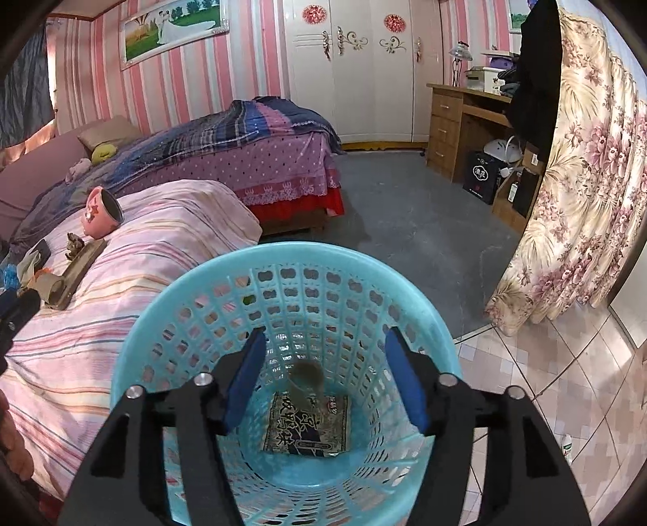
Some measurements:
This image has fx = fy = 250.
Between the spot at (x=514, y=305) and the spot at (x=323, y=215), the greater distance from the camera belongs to the spot at (x=323, y=215).
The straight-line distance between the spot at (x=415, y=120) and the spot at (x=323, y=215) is 1857 mm.
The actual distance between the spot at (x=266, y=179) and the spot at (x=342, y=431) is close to 841 mm.
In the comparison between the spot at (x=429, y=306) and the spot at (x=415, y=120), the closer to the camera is the spot at (x=429, y=306).
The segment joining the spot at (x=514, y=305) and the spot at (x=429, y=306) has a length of 601 mm.
